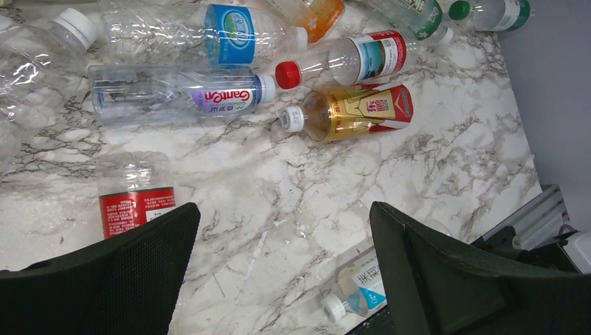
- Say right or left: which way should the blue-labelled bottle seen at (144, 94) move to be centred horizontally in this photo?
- right
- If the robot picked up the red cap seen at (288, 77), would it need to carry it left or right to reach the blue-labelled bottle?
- left
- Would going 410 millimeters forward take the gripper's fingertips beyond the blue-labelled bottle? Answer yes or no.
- yes
